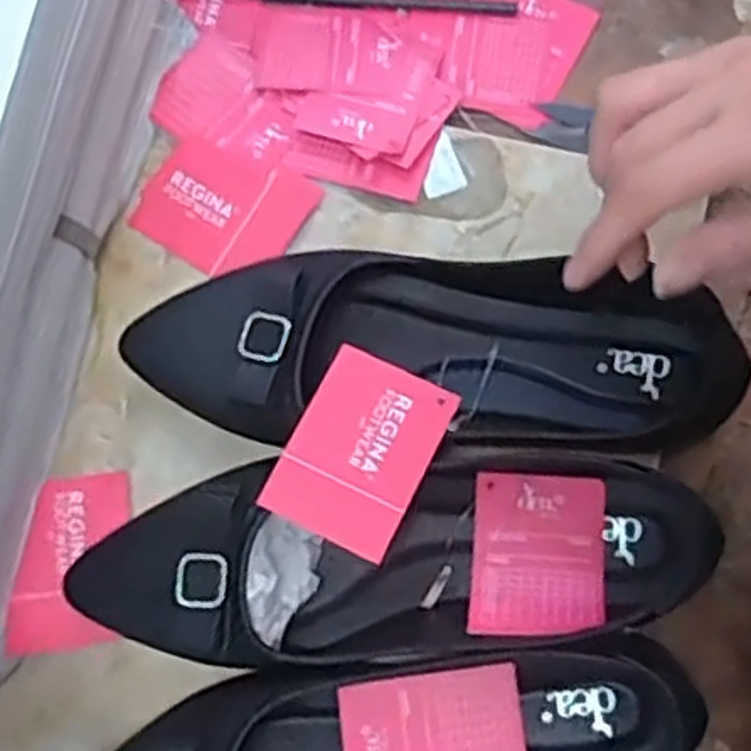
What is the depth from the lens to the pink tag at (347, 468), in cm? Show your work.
Opposite edges: (401, 368), (316, 535)
Actual span parallel to the image plane ≈ 7.6 cm
Span in pixels = √((401 − 316)² + (535 − 368)²) = 187 px
Focal length ≈ 980 px
Depth = focal length × actual span / span in pixels = 980 × 7.6 / 187 = 39.8 cm
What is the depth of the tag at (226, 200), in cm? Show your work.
Opposite edges: (159, 167), (289, 246)
Actual span parallel to the image plane ≈ 7.3 cm
Span in pixels = √((289 − 159)² + (246 − 167)²) = 152 px
Depth = focal length × actual span / span in pixels = 980 × 7.3 / 152 = 47.1 cm
